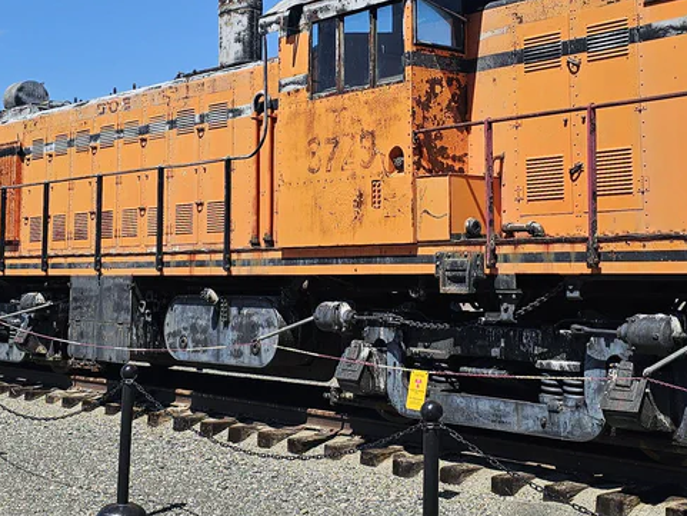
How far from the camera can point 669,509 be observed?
23.1 ft

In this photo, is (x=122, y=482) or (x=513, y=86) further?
(x=513, y=86)

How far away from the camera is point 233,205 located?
431 inches

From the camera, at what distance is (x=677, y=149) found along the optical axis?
24.3 feet

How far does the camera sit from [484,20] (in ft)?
28.7

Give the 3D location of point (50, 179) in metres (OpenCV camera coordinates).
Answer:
(-3.99, -1.09, 14.60)

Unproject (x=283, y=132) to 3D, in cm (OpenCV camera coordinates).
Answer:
(-55, -117, 986)

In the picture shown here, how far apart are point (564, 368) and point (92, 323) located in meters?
6.72

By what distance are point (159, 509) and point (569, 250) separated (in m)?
3.34

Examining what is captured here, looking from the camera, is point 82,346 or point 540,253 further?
point 82,346

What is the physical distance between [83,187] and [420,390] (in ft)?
23.4

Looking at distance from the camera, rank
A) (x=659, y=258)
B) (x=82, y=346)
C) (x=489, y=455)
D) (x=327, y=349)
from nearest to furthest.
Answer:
(x=659, y=258)
(x=489, y=455)
(x=327, y=349)
(x=82, y=346)

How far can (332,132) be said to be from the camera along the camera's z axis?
30.0 ft

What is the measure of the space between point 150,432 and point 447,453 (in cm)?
320

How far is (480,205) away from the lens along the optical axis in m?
8.54

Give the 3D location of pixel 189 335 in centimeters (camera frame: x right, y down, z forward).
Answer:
(-162, 80, 1142)

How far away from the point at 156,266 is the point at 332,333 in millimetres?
2398

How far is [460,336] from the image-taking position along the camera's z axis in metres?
8.53

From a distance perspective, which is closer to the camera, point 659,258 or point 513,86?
point 659,258

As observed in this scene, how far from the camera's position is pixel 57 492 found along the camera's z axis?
317 inches

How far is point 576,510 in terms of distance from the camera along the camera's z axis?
7491 mm

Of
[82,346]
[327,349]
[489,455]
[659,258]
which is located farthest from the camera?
[82,346]

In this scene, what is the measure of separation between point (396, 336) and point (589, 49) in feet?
9.33
